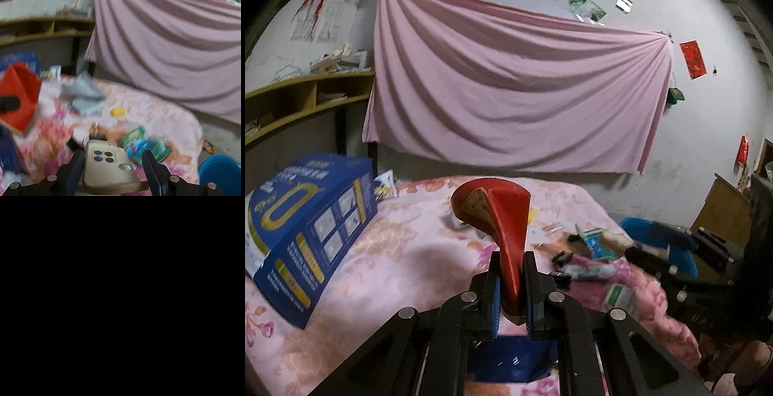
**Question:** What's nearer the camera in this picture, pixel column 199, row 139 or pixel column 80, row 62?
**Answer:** Should be pixel column 199, row 139.

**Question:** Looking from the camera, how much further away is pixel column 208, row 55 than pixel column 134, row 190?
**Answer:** 0.718 m more distance.

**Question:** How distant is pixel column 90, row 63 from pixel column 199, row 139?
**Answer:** That's roughly 1.272 m.

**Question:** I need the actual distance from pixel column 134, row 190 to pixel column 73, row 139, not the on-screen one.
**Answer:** About 0.109 m.

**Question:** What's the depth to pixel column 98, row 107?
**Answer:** Close to 0.257 m.

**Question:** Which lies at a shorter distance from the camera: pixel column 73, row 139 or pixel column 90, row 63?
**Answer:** Pretty sure it's pixel column 73, row 139.

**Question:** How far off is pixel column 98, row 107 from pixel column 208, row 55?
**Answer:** Just about 0.952 m.

